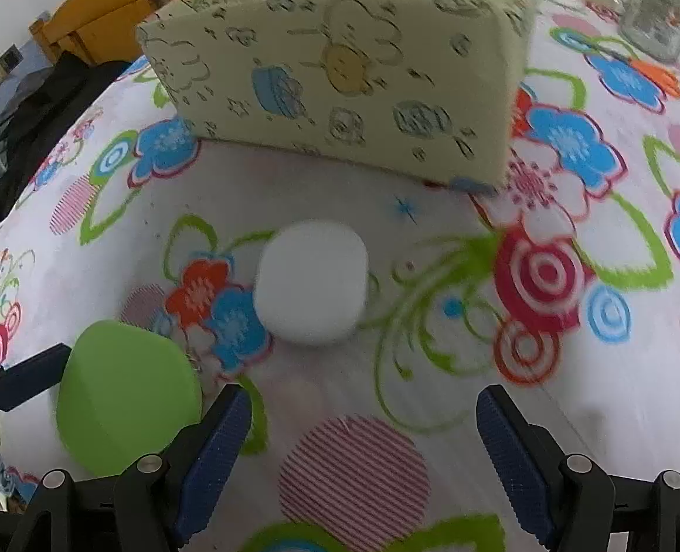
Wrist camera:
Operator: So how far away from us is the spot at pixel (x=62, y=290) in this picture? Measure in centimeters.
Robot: 19.7
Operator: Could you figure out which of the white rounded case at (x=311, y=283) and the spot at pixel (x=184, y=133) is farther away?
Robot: spot at pixel (x=184, y=133)
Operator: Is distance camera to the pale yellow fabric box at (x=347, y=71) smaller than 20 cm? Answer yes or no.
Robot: yes
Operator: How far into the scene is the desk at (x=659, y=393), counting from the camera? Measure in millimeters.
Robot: 109
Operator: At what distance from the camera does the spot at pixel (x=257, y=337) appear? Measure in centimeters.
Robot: 15.6
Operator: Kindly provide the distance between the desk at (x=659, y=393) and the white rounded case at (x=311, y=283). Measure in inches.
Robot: 6.6
